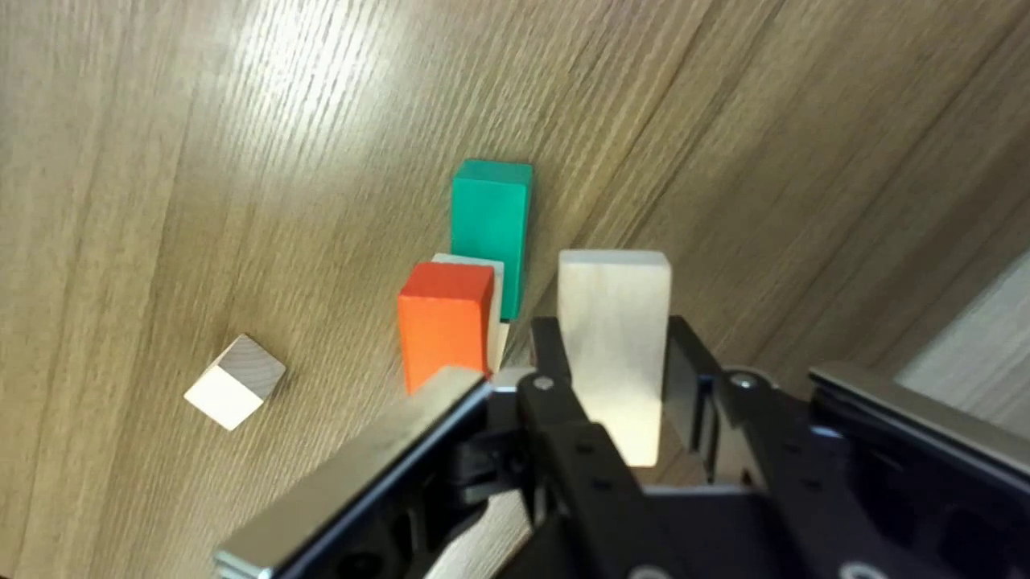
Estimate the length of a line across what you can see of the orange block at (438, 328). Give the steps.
True span ≈ 3.1 cm
Edge pixels: (399, 326), (487, 332)
Span in the image = √((487 − 399)² + (332 − 326)²) = 88 px
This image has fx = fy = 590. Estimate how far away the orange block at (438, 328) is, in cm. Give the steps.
Distance from the camera = focal length × true span ÷ span in the image = 590 × 3.1 ÷ 88 = 20.8 cm
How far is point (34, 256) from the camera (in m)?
0.297
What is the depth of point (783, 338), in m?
0.276
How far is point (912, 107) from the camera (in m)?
0.225
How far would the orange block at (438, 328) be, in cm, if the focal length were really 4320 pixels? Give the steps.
Distance from the camera = focal length × true span ÷ span in the image = 4320 × 3.1 ÷ 88 = 152.2 cm
